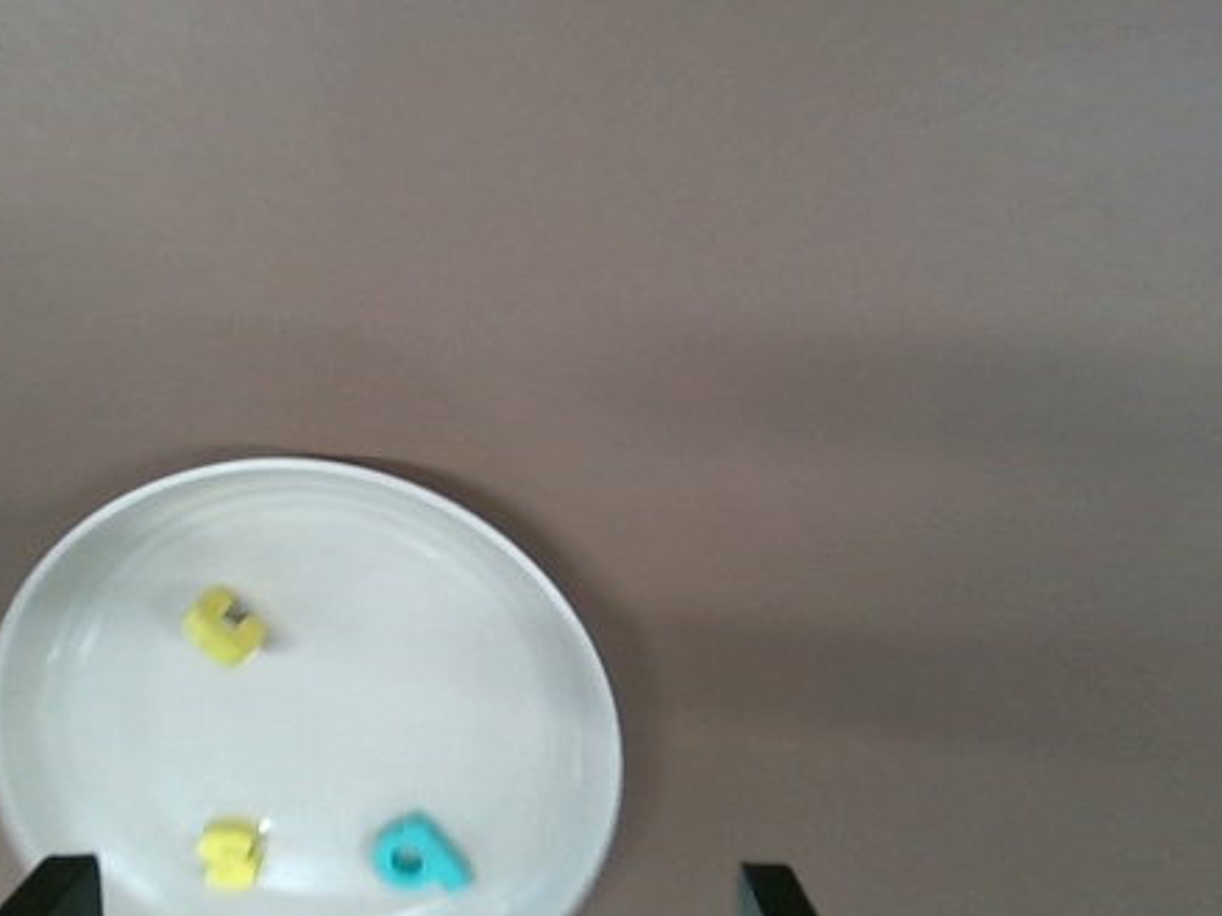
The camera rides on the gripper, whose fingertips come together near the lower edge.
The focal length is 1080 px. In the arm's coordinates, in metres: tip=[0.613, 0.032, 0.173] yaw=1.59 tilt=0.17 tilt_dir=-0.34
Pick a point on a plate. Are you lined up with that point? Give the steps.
Plate: pixel (441, 630)
Where the gripper would land: (489, 546)
Offset right in the picture ≈ -0.017 m
Offset up in the picture ≈ -0.032 m
Picture right, in the arm's axes = (cos(yaw), sin(yaw)) = (cos(1.59), sin(1.59)) = (-0.019, 1.000)
Picture up, in the arm's axes = (-sin(yaw), cos(yaw)) = (-1.000, -0.019)
Move = offset right * picture right + offset up * picture up = -0.017 * (-0.019, 1.000) + (-0.032) * (-1.000, -0.019) = (0.032, -0.016) m
Goal = tip + move = (0.613, 0.032) + (0.032, -0.016) = (0.645, 0.016) m
Distance to move = sqrt(0.032^2 + (-0.016)^2) = 0.036 m
Lined up (within 0.02 m)? 0.036 >= 0.02, so no
